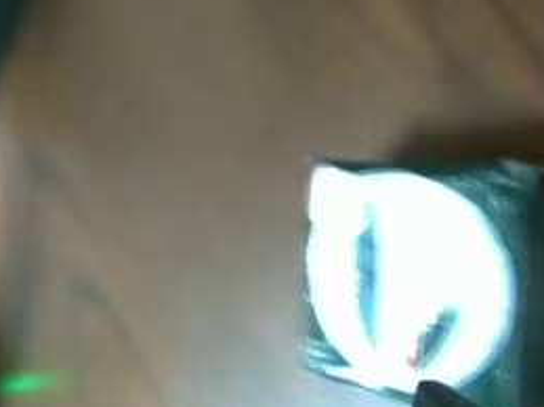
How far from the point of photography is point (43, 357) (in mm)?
392

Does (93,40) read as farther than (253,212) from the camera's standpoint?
Yes

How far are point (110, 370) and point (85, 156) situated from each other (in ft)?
0.38

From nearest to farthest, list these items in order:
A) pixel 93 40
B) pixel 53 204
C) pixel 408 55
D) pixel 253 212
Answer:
pixel 408 55 < pixel 253 212 < pixel 93 40 < pixel 53 204

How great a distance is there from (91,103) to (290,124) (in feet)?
0.51

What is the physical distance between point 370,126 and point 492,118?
0.130ft

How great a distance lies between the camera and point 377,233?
0.18 metres

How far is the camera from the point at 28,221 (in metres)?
0.42

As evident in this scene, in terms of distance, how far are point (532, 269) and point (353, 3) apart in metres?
0.11

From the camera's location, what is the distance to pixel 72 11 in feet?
1.25

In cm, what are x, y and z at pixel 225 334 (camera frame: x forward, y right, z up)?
(26.9, -1.9, -5.2)

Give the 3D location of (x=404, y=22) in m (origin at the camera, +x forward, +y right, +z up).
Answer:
(0.215, 0.038, 0.055)

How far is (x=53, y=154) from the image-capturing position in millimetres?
391

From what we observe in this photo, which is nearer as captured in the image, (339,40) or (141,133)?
(339,40)

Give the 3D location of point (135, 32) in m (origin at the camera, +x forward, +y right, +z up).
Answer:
(0.329, -0.067, 0.084)

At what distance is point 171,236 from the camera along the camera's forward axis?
299mm

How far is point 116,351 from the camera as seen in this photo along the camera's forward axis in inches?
12.97

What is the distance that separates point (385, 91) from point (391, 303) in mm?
72

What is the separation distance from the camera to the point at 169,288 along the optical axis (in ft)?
0.98

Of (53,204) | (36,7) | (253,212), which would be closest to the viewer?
(253,212)

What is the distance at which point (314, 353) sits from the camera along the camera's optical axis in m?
0.20

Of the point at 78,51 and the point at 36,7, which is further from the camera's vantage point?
the point at 36,7
